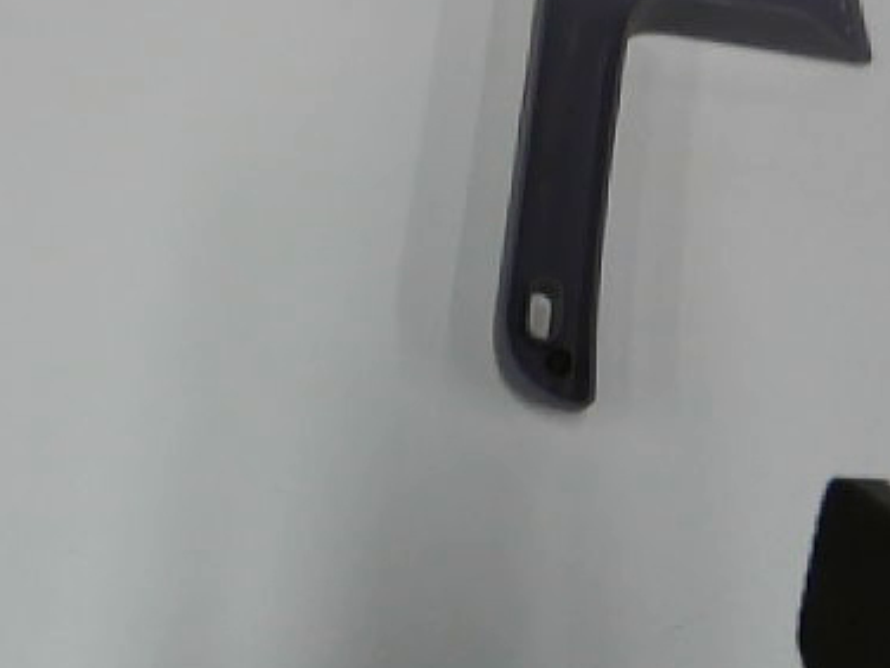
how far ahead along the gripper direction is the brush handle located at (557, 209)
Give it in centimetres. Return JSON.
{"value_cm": 24.8}
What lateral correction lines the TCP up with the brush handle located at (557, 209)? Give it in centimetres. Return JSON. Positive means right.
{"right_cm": 6.4}
